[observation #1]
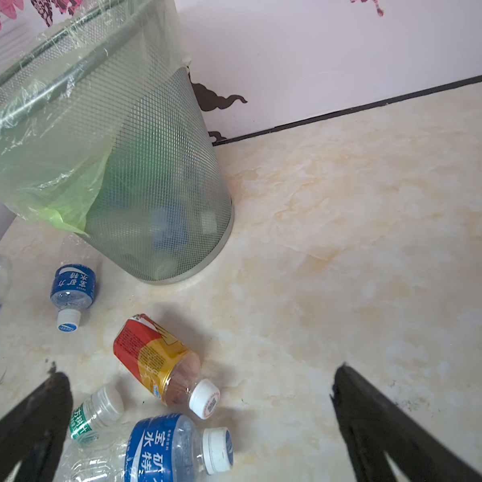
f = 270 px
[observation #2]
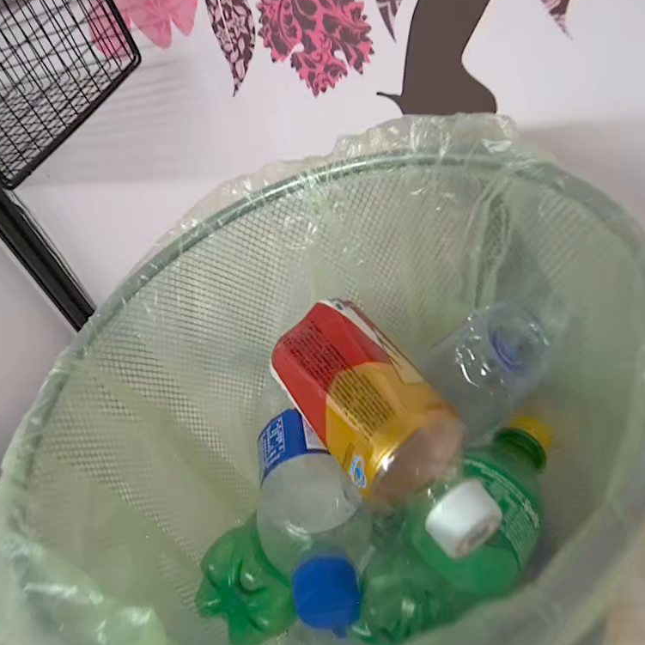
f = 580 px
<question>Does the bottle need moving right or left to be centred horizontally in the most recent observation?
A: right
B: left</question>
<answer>B</answer>
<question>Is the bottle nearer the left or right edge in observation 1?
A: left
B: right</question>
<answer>A</answer>
